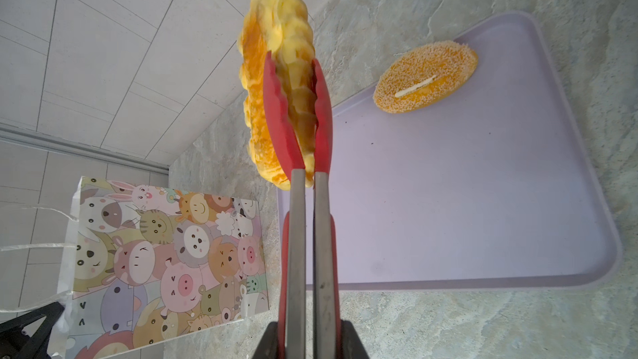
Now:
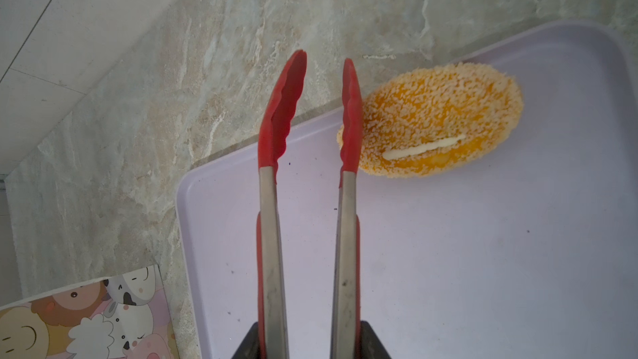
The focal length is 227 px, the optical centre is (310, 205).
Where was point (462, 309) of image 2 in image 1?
[449, 190]
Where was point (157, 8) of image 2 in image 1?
hidden
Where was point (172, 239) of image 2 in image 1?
[269, 183]
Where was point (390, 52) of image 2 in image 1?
[408, 49]
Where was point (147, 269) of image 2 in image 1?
[252, 201]
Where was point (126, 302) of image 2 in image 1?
[241, 213]
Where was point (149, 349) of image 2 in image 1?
[250, 243]
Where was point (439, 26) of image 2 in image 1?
[437, 30]
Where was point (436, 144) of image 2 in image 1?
[422, 83]
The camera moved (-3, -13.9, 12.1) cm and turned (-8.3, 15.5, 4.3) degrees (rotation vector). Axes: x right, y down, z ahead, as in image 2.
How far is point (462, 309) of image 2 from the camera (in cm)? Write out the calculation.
Same point in image 1: (449, 190)
Lens distortion: small, but non-square pixels can throw off triangulation
Depth by eye ≈ 16.9 cm
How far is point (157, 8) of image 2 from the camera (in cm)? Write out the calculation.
Same point in image 1: hidden, so can't triangulate
Depth by eye ≈ 31.2 cm
